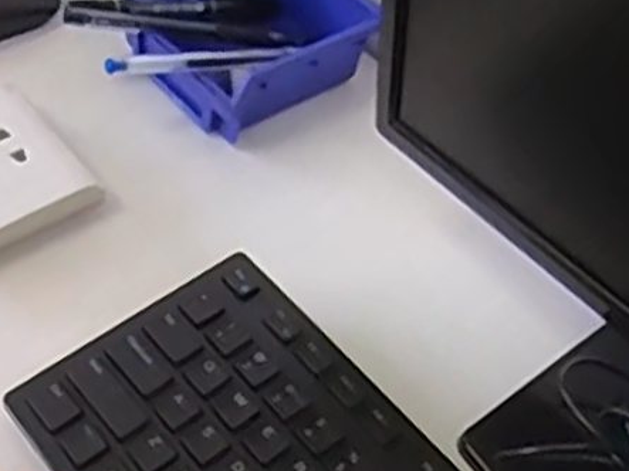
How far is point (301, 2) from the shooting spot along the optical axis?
1.896 feet

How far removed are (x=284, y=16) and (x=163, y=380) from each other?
270 millimetres

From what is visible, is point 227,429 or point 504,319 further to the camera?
point 504,319

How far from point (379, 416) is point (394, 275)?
0.100 m

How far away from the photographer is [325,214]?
497 millimetres

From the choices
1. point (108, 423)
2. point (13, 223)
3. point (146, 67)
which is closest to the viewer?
point (108, 423)

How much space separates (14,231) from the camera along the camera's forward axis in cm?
43.1

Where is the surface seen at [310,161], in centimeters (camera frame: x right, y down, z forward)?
(-0.3, -4.0, 51.3)

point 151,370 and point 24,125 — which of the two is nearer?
point 151,370

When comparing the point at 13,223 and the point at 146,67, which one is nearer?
the point at 13,223

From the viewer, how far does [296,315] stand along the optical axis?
16.29 inches

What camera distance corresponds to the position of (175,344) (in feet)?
1.301

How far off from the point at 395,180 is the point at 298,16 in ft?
0.451

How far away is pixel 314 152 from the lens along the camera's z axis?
0.517m

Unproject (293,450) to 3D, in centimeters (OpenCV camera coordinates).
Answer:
(-0.8, 8.5, 37.3)

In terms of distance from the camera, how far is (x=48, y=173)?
1.459 ft

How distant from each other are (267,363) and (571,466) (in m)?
0.129

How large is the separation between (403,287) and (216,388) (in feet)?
0.389

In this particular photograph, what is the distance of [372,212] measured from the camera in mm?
493

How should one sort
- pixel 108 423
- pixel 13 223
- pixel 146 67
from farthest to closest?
pixel 146 67, pixel 13 223, pixel 108 423

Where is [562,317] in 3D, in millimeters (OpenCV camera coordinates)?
(110, 37, 441)

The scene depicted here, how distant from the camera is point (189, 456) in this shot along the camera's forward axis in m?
0.364

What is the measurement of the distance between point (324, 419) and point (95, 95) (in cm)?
23.3
